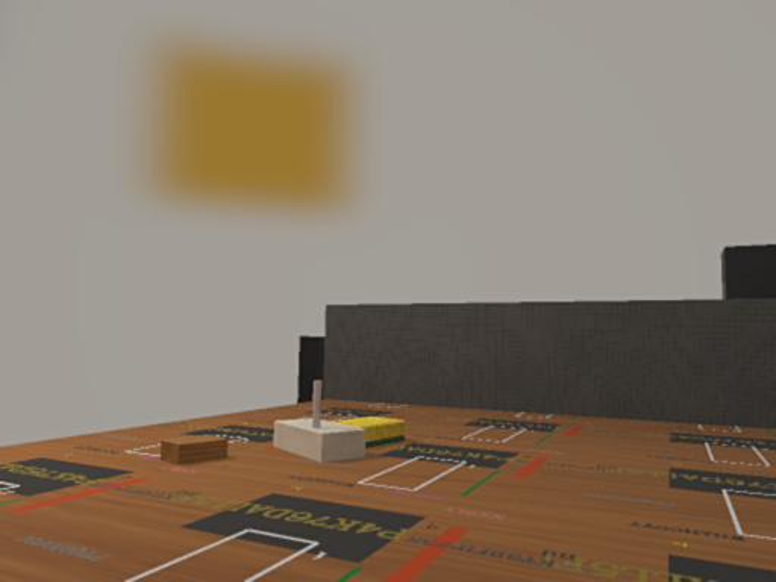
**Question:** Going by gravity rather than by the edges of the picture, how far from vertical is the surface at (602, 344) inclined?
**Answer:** 0 degrees

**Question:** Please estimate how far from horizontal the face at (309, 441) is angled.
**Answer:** 90 degrees

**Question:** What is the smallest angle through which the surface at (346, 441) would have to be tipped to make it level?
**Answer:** 90 degrees

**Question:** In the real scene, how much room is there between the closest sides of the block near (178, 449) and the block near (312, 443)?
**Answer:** 3 inches

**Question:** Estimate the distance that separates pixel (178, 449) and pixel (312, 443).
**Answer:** 5 inches

